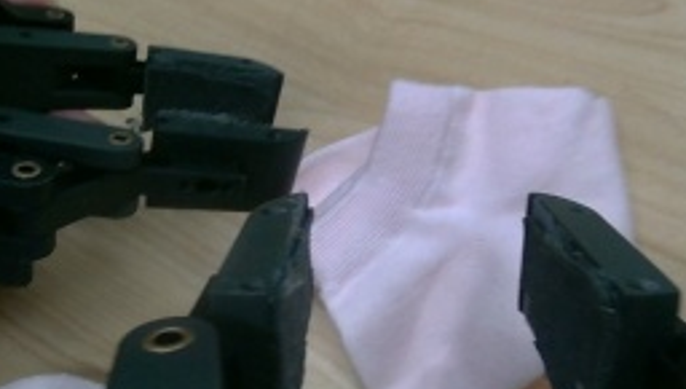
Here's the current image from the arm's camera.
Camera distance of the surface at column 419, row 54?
0.216 m.
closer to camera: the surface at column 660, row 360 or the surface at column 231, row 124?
The surface at column 660, row 360.
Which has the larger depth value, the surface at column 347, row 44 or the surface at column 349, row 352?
The surface at column 347, row 44.
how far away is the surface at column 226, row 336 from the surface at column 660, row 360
0.053 m.
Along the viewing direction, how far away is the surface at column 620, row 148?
0.174 m.
